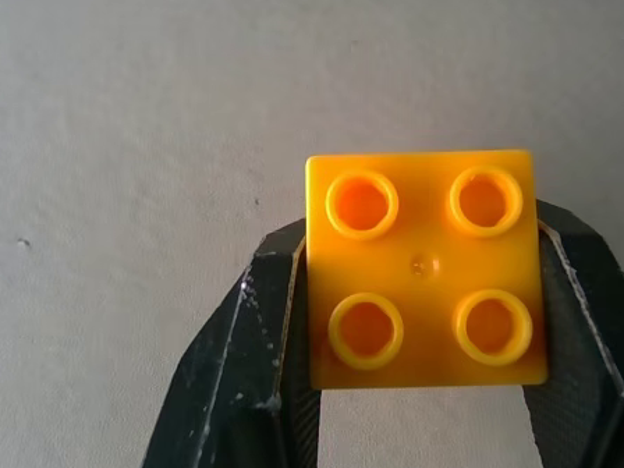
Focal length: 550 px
Need depth of the yellow cube @ (421, 268) from the camera. Round it.
Answer:
Approximately 8 centimetres.
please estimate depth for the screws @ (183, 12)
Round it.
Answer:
I can't find the screws in this picture.
Is pixel (237, 332) nearer the camera than pixel (217, 172) is? (Y/N)
Answer:
Y
